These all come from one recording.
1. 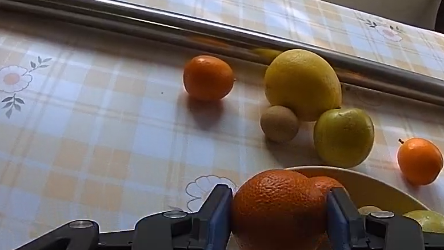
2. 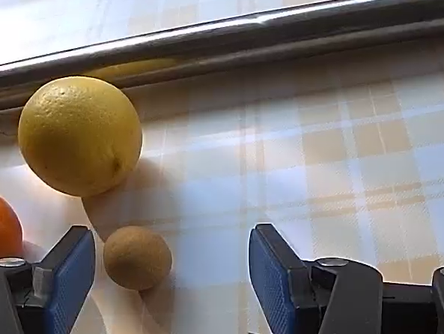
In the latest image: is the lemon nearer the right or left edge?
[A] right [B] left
[B]
